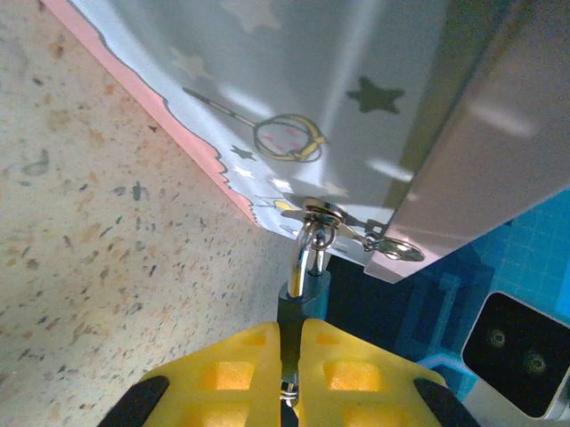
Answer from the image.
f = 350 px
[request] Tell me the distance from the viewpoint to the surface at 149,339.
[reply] 0.12 meters
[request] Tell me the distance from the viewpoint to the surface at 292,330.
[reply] 0.09 meters
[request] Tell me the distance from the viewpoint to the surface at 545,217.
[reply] 0.66 meters
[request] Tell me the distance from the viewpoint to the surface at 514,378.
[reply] 0.15 meters
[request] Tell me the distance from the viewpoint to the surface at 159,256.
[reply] 0.11 meters
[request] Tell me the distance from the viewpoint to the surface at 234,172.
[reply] 0.10 meters
